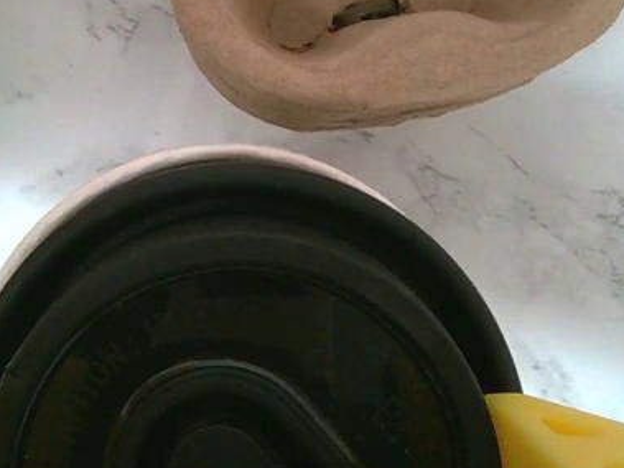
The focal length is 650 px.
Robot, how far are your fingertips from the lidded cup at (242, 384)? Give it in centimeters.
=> Roughly 1.5 cm.
